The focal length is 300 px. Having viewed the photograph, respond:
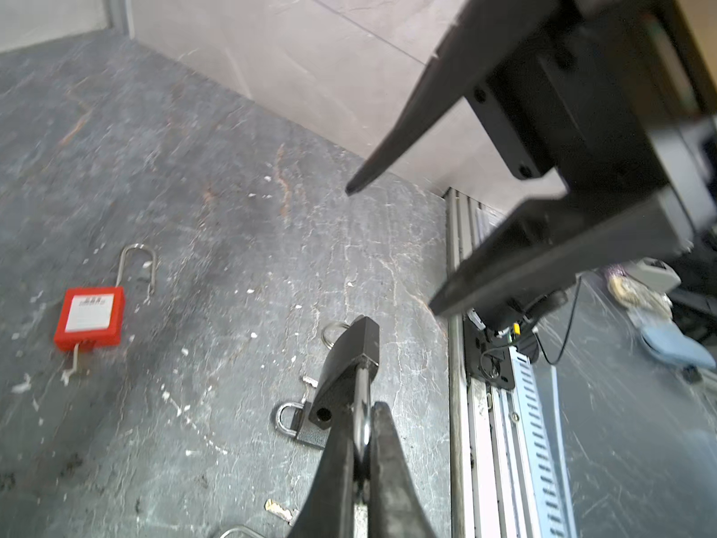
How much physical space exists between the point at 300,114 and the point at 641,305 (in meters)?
0.824

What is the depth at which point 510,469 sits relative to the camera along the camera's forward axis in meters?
0.340

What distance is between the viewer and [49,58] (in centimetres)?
43.7

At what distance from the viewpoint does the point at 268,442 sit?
271 mm

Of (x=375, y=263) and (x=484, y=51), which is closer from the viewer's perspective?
(x=484, y=51)

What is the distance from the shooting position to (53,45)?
0.455m

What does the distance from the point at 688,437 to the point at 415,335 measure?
19.01 inches

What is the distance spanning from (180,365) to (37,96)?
1.328 feet

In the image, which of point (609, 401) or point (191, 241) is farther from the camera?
point (609, 401)

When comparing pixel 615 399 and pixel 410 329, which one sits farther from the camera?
pixel 615 399

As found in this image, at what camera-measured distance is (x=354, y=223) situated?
0.481 m

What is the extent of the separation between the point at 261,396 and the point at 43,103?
0.454m

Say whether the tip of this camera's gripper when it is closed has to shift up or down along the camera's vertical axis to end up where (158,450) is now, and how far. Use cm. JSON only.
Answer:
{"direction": "down", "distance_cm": 8.4}

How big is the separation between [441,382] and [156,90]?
601 mm

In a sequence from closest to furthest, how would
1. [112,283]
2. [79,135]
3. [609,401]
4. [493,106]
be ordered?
[493,106] → [112,283] → [79,135] → [609,401]

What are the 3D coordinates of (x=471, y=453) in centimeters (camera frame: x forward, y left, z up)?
(34.3, -12.6, -19.1)

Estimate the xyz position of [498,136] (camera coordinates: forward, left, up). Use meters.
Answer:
(0.137, -0.065, 0.058)

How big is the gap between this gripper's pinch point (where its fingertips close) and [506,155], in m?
0.128

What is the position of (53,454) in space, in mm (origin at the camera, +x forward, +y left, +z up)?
(220, 213, -121)

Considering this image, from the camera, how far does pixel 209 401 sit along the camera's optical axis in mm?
272

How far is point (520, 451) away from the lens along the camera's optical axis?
358 millimetres

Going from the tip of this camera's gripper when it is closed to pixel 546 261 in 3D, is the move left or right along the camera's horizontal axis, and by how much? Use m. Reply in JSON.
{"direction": "right", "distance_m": 0.062}

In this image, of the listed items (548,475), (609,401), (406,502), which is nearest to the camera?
(406,502)

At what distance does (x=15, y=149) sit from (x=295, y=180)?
12.62 inches

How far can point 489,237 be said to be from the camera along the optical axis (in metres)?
0.132

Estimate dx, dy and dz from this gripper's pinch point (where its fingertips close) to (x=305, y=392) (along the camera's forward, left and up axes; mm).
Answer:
(210, 53, -68)

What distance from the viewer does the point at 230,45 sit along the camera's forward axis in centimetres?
57.5
